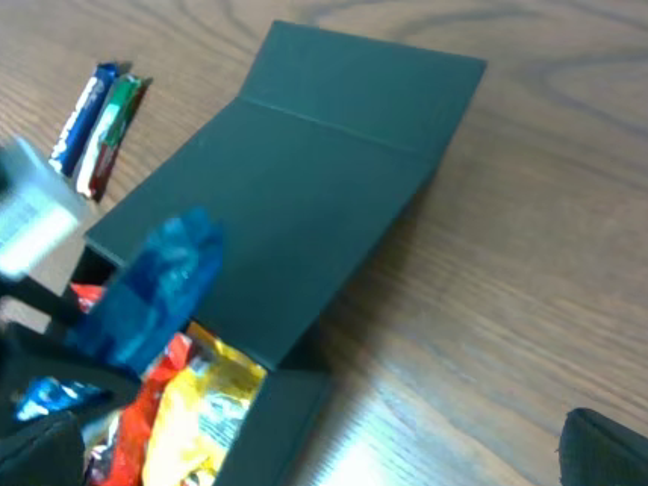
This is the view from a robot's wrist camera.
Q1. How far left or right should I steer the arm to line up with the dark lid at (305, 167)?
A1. 1.0cm left

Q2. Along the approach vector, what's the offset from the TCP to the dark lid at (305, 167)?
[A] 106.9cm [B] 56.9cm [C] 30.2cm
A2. C

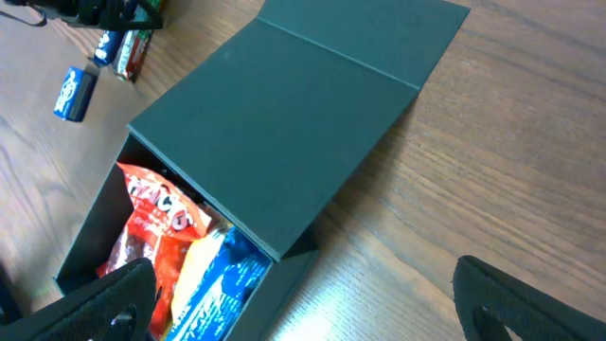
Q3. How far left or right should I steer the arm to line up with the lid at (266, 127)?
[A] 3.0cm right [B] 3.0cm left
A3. B

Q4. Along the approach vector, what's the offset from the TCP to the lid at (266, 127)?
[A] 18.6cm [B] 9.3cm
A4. A

